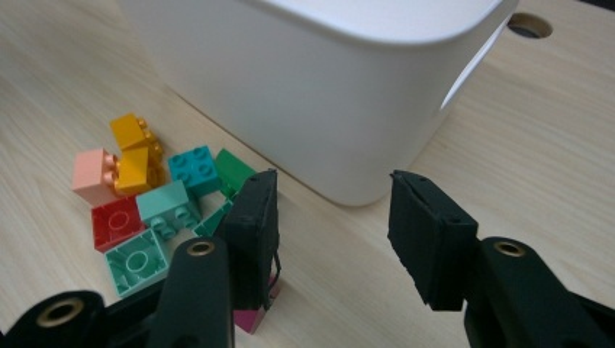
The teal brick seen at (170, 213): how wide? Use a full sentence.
In reality, the teal brick seen at (170, 213) is 3.4cm wide.
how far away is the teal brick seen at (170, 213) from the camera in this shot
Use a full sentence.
The range from the camera to the teal brick seen at (170, 213) is 20.4cm.
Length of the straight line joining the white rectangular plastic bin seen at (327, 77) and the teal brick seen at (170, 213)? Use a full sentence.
The actual distance between the white rectangular plastic bin seen at (327, 77) and the teal brick seen at (170, 213) is close to 13.9cm.
